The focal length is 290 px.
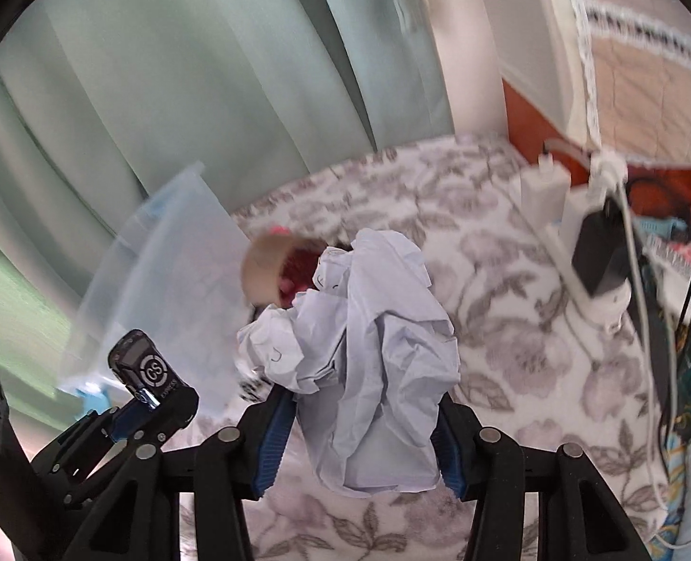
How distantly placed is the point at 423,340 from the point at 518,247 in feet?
0.77

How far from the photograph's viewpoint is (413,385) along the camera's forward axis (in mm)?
79

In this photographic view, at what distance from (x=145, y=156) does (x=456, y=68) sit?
0.49 metres

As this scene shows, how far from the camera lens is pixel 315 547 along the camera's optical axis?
0.542 feet

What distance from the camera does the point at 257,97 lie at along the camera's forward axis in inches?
13.42

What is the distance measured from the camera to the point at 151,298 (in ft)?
0.73

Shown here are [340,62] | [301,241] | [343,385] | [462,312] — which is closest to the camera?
[343,385]

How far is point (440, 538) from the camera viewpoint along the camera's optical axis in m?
0.14

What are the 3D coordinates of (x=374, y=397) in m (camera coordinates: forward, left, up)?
(0.082, -0.009, -0.035)

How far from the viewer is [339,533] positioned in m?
0.17

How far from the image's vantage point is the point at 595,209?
0.475ft

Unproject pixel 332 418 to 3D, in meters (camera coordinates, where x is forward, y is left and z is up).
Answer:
(0.089, 0.005, -0.045)

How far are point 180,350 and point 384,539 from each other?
250mm

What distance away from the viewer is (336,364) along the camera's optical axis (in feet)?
0.29

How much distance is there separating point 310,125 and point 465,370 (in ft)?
1.22

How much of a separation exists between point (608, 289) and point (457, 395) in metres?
0.15

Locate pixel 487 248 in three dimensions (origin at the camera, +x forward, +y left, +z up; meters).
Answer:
(0.270, -0.142, 0.034)

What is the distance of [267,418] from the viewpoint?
0.274 ft

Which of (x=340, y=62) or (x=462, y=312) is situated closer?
(x=462, y=312)

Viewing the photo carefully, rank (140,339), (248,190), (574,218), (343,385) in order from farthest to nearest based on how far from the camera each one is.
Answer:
(248,190)
(574,218)
(140,339)
(343,385)

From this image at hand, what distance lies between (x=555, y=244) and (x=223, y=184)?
0.48 metres

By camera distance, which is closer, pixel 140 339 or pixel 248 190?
pixel 140 339
